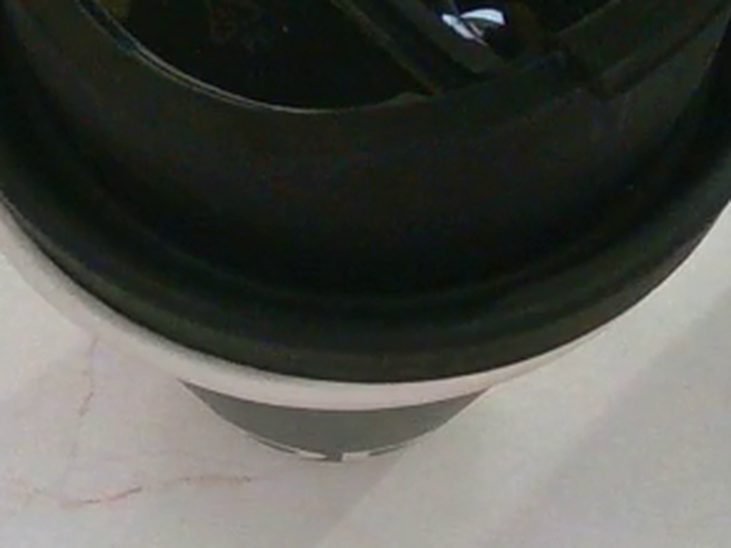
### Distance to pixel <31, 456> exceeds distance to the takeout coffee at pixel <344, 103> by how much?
0.12 meters.

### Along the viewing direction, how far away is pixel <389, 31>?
0.08 meters.

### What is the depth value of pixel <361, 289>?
0.09 meters.

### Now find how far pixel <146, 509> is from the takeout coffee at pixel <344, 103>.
0.13 meters.

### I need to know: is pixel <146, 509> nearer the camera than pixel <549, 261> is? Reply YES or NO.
NO.

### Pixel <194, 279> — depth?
0.09 meters.

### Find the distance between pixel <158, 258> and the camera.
0.09 meters.

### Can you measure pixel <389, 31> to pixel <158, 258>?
0.03 meters.

